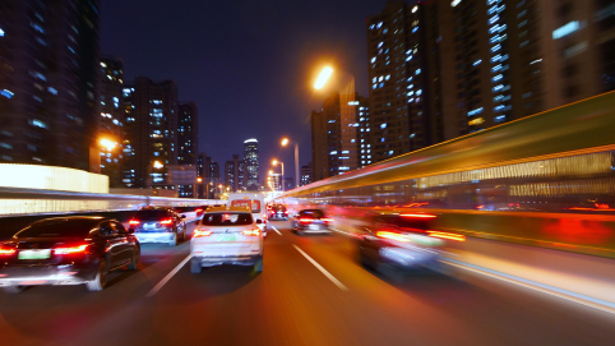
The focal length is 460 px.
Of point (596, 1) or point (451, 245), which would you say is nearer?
point (451, 245)

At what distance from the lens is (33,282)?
27.0 feet

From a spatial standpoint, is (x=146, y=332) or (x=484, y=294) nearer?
(x=146, y=332)

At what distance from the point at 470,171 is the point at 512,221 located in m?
3.16

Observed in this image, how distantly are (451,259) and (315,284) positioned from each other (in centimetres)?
394

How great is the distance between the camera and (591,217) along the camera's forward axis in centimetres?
1013

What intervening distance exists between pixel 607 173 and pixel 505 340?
19.5 feet

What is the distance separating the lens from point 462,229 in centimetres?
1615

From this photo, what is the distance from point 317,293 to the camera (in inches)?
359

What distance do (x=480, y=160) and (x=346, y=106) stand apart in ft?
153

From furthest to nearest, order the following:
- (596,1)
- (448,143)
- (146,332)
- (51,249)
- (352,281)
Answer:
1. (596,1)
2. (448,143)
3. (352,281)
4. (51,249)
5. (146,332)

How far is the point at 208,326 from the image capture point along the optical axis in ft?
21.3

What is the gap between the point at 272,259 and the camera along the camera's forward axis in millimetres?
14542

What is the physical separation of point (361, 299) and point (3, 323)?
229 inches

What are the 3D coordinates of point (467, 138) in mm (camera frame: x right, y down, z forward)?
(6001, -1294, 17425)

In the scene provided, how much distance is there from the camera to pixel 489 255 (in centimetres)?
1164

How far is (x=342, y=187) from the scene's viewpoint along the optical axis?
120 feet

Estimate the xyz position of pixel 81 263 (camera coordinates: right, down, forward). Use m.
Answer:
(-4.28, 1.71, 8.54)

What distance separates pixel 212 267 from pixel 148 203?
34.4 m

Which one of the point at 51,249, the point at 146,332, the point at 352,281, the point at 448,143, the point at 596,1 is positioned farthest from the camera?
the point at 596,1

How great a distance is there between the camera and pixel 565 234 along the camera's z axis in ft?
35.5

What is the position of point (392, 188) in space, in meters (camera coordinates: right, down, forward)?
(4.26, 0.77, 23.29)

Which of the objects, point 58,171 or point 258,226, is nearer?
point 258,226
